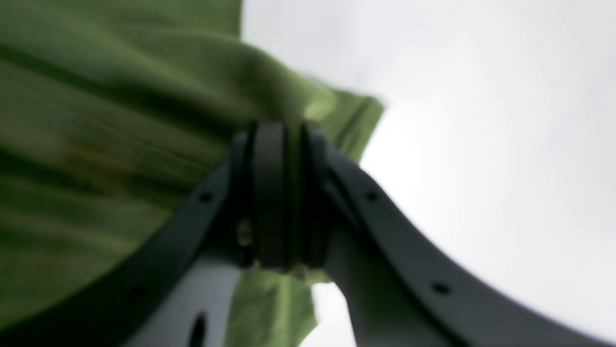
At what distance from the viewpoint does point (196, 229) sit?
0.241ft

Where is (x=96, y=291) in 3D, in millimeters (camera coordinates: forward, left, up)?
(56, 35, -19)

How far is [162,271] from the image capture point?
0.06 metres

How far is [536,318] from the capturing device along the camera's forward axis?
0.06 m

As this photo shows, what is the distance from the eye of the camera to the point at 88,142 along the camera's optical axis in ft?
0.42

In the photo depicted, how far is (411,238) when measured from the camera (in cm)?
7.2

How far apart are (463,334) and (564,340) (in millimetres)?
14

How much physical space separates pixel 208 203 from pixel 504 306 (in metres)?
0.06

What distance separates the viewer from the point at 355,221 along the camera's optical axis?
7.9 cm

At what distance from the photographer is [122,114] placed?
0.13 metres

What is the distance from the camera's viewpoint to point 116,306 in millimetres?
53

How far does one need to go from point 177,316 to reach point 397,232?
0.04m

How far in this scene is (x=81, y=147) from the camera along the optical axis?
129 mm

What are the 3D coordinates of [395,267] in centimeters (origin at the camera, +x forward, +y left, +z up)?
(6.4, -1.5, -1.7)

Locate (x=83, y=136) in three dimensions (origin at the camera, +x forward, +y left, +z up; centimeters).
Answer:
(12.8, 8.5, 1.4)
